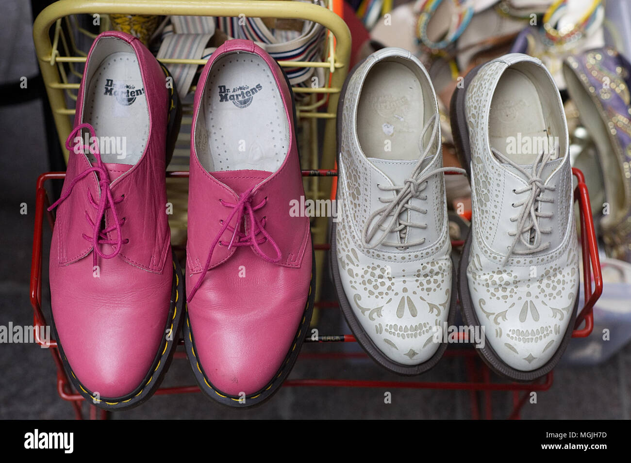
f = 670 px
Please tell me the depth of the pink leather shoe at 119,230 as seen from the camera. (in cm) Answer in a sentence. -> The distance from the camera to the pink leather shoe at 119,230 is 48.5 cm.
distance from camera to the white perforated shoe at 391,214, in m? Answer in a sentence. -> The white perforated shoe at 391,214 sits 0.513 m from the camera.
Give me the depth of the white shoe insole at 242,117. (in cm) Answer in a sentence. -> In this image, the depth of the white shoe insole at 242,117 is roughly 53.6 cm.
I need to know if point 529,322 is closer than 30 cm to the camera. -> no
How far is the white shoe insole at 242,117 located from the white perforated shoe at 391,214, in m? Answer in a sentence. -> The 3D distance between the white shoe insole at 242,117 and the white perforated shoe at 391,214 comes to 0.143 m.
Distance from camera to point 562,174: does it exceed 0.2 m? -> yes
